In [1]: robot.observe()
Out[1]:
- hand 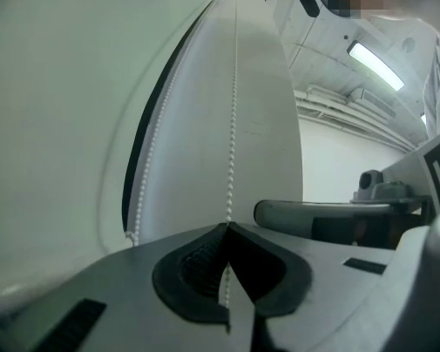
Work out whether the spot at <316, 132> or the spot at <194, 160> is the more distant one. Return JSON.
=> {"estimate": "spot at <316, 132>"}
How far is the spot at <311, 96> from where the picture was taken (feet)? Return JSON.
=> {"estimate_ft": 4.4}
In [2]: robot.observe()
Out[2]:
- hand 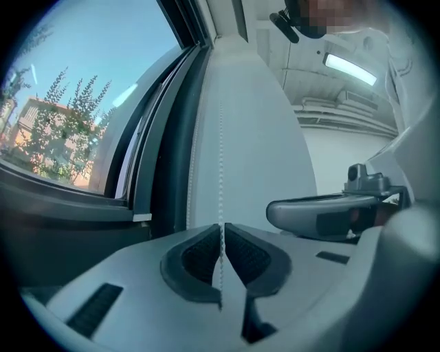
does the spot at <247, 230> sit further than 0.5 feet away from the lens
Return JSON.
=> {"estimate": false}
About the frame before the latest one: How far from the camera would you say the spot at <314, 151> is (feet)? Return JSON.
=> {"estimate_ft": 5.6}
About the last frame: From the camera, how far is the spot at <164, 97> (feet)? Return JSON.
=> {"estimate_ft": 0.5}
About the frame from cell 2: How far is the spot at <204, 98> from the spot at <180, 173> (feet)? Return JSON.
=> {"estimate_ft": 0.8}
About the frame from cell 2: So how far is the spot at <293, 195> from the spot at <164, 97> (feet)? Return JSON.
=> {"estimate_ft": 1.0}
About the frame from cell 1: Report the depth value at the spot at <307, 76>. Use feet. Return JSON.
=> {"estimate_ft": 4.3}
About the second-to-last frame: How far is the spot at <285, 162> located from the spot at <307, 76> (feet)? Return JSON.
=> {"estimate_ft": 6.9}
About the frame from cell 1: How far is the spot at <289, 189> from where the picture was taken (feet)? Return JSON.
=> {"estimate_ft": 0.5}
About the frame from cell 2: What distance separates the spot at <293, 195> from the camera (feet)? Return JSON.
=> {"estimate_ft": 0.5}
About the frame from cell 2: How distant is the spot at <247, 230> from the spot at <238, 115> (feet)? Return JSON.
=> {"estimate_ft": 0.7}
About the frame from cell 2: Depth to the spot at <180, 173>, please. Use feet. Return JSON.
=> {"estimate_ft": 0.6}
